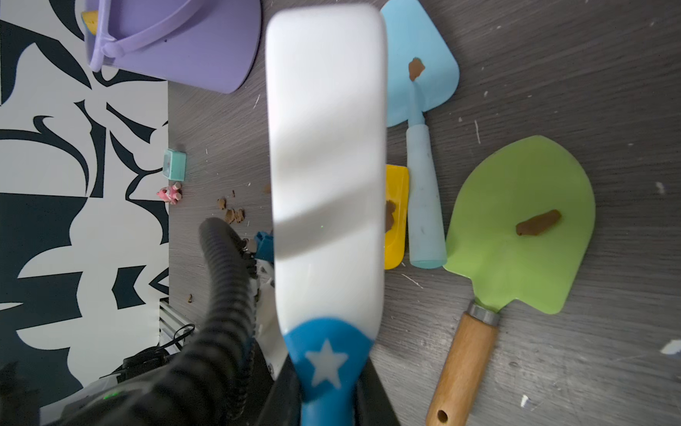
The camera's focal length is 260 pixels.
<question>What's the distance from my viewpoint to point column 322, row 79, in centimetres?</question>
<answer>6.3 cm.</answer>
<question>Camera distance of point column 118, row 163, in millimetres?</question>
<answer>I'd estimate 608 mm.</answer>
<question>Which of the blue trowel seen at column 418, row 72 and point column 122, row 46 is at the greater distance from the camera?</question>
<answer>That's point column 122, row 46.</answer>
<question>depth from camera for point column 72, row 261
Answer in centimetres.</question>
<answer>It's about 55.3 cm away.</answer>
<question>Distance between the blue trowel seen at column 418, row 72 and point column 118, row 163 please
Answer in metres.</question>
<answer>Looks like 0.722 m.</answer>
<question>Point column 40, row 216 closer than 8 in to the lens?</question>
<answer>No.</answer>
